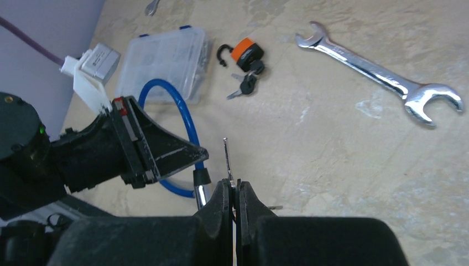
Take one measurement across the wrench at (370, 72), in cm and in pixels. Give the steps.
Physical size ≈ 19.5 cm
Edges: (295, 36), (428, 101)
Size in the image = √((428 − 295)² + (101 − 36)²) = 148 px
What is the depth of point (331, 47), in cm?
33.1
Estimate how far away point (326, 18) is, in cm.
35.3
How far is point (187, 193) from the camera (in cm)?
38.5
